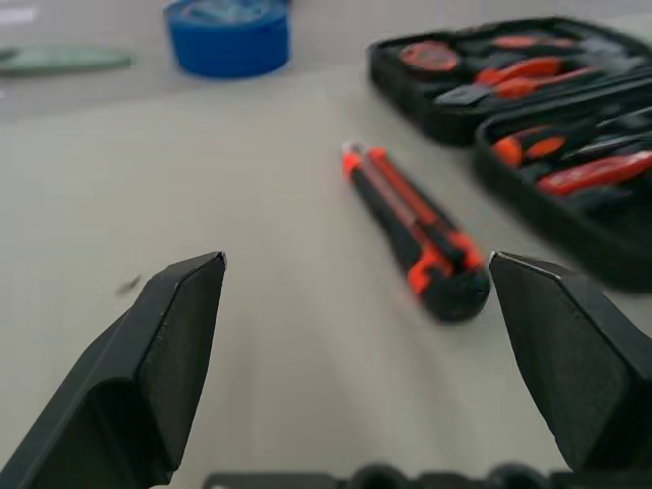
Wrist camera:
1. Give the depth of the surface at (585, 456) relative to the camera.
~6.7cm
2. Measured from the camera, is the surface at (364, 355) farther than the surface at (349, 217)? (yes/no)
no
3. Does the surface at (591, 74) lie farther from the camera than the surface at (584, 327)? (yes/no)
yes
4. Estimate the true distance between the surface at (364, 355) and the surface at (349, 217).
~8.8cm
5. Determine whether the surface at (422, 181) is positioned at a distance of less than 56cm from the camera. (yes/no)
yes
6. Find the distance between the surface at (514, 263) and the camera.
~9.2cm
